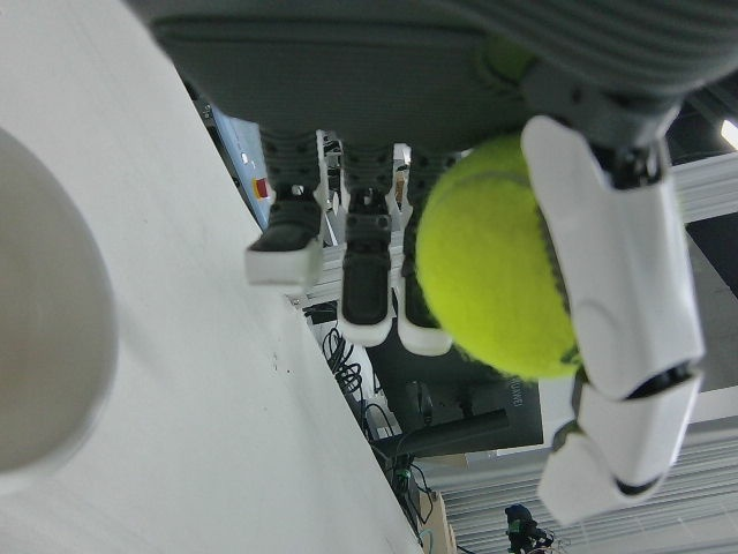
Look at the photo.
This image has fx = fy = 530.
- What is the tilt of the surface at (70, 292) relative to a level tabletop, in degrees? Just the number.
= 73
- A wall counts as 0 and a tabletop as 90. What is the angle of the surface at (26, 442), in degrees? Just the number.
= 19
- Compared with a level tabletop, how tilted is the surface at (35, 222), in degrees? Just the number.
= 77
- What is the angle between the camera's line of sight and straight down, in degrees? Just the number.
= 82
